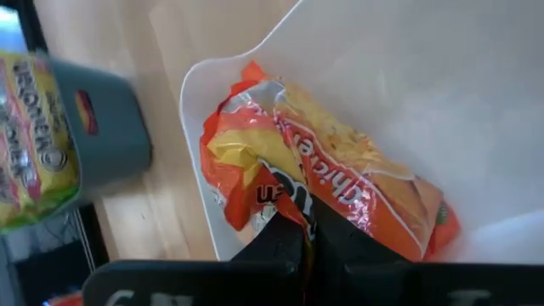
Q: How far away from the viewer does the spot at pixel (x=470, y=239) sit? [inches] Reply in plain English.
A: From the lens, the spot at pixel (x=470, y=239) is about 6.3 inches away.
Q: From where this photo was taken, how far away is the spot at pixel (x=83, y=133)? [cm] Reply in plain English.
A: The camera is separated from the spot at pixel (x=83, y=133) by 25.0 centimeters.
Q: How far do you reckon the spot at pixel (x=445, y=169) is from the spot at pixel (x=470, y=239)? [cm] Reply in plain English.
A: Measured in 3D, the distance from the spot at pixel (x=445, y=169) to the spot at pixel (x=470, y=239) is 4.3 centimeters.
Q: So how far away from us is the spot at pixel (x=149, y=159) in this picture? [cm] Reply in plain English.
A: The estimated depth of the spot at pixel (x=149, y=159) from the camera is 31.3 centimeters.
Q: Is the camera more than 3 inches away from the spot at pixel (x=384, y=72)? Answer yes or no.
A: yes
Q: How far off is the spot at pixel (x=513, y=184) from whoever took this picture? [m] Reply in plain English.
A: From where the picture was taken, the spot at pixel (x=513, y=184) is about 0.146 meters away.
